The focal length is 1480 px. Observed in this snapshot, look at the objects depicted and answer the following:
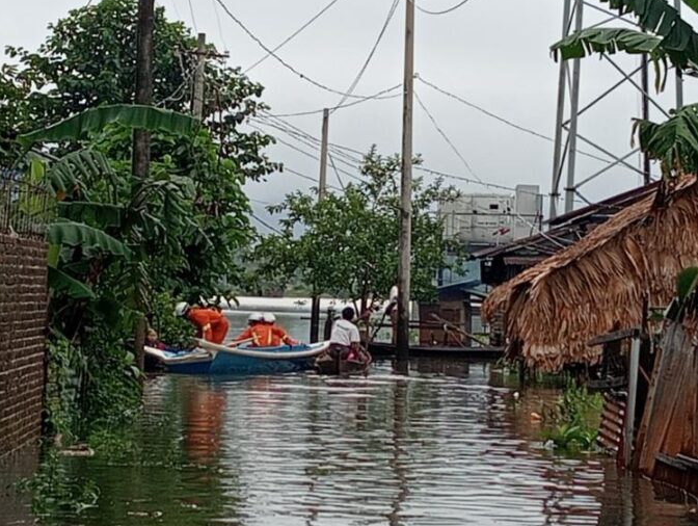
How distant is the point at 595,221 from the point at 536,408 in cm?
778

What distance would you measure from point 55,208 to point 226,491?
19.3 ft

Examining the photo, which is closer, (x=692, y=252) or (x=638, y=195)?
(x=692, y=252)

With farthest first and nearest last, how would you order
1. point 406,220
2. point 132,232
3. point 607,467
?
point 406,220
point 132,232
point 607,467

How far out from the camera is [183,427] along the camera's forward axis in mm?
19880

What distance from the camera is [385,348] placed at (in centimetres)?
4462

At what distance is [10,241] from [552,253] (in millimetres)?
20108

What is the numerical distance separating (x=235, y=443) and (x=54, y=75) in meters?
23.3

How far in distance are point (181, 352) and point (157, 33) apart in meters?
10.3

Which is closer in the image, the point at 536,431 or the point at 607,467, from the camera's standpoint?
the point at 607,467

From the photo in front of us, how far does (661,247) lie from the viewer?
2236 centimetres

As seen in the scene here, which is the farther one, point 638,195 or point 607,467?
point 638,195

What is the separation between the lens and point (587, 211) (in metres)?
31.9

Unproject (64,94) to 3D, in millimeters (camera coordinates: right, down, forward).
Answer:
(-7525, -4471, 39170)

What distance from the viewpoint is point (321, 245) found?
4616 centimetres

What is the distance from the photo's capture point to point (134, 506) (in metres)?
12.5

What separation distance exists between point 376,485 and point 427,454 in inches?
124

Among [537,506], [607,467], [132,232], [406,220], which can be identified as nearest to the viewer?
[537,506]

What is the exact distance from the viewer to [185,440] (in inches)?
716

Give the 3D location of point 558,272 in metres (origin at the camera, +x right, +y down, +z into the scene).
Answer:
(3.25, 0.15, 22.99)

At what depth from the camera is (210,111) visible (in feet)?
121

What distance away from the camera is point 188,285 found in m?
30.6

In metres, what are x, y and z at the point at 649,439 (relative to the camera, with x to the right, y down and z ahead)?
(3.08, 1.80, 15.14)
